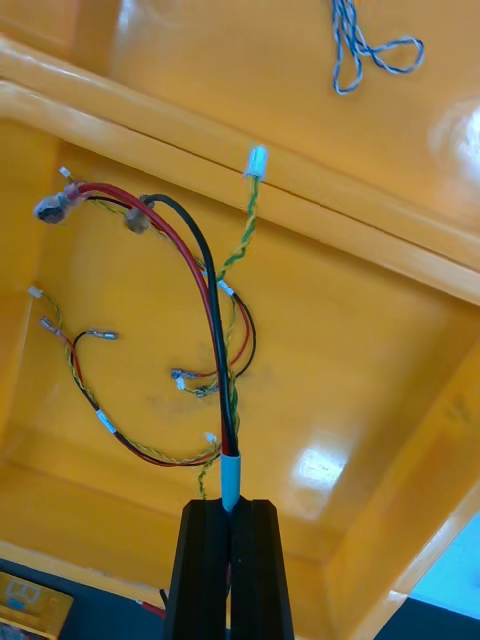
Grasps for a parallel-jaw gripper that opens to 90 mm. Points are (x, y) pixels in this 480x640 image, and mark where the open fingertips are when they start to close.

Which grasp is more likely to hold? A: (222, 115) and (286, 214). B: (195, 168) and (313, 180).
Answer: B

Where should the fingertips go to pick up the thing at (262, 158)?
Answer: [[221, 162], [285, 191]]

